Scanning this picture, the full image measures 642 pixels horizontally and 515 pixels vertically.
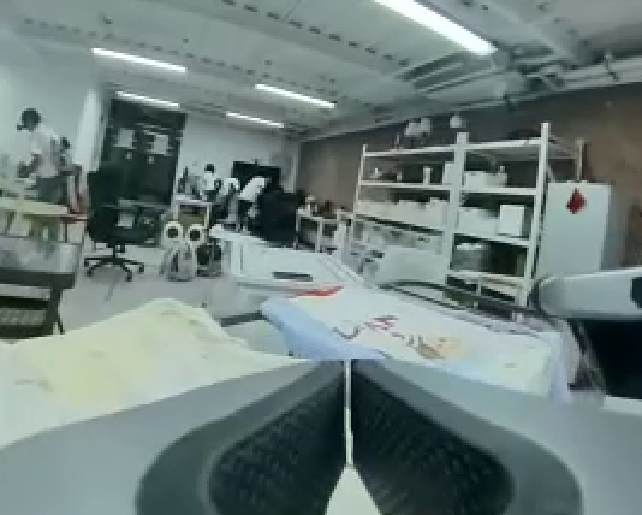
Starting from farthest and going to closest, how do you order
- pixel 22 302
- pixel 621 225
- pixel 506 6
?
1. pixel 621 225
2. pixel 506 6
3. pixel 22 302

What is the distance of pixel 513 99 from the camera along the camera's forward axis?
133.59 inches

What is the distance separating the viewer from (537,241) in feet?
8.76

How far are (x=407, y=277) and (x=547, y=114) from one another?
2553 millimetres

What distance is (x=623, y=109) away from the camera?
2388mm

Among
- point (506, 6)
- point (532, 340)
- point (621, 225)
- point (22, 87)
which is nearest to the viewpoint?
point (532, 340)

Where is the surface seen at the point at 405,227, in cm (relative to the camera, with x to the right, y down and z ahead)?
(104.3, -35.6, 441.0)

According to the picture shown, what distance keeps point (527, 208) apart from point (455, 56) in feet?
5.95

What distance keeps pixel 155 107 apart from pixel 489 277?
4.88 metres

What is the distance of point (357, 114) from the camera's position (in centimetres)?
526.1

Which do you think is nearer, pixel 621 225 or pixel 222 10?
pixel 621 225

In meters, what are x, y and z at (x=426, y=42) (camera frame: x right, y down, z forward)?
(1.102, -2.208, 3.209)

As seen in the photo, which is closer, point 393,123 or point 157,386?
point 157,386

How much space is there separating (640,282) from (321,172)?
618.6 centimetres

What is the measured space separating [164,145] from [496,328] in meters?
5.32

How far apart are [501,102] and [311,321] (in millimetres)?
4019

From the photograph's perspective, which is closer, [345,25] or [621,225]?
[621,225]

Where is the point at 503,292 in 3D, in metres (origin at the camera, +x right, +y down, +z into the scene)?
(1.556, 0.343, 2.937)

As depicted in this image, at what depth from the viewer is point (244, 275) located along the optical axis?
1.45 m

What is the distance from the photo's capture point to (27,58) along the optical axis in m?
3.66

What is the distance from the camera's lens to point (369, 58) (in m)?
3.75

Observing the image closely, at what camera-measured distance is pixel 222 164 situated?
17.767 feet

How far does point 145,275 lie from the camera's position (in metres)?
3.80
